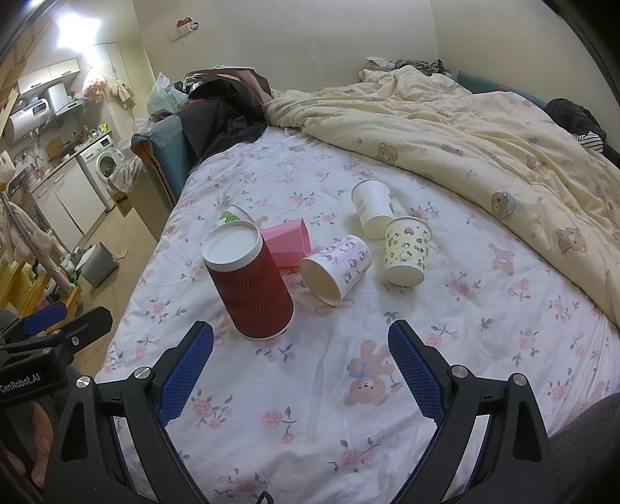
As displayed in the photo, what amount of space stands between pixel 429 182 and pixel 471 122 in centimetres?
39.2

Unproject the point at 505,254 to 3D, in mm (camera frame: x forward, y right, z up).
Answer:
(268, 318, 6)

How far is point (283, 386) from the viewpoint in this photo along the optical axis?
0.23 metres

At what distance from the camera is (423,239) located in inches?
10.79

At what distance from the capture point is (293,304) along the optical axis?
1.003 feet

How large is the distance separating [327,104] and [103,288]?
63.03 inches

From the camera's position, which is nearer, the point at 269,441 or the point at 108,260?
the point at 269,441

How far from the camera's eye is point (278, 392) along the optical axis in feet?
0.74

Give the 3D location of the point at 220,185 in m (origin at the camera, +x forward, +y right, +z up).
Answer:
(0.560, -0.201, 0.182)

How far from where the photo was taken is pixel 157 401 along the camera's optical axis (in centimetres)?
5.9

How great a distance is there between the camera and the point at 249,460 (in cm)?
16.3

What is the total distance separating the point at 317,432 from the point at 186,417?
146mm

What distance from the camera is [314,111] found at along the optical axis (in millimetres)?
681

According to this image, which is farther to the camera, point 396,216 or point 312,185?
point 312,185

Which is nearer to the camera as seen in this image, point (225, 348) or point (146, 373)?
point (146, 373)

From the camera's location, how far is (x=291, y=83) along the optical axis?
125.4 centimetres

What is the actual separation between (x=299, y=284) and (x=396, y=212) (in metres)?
0.22
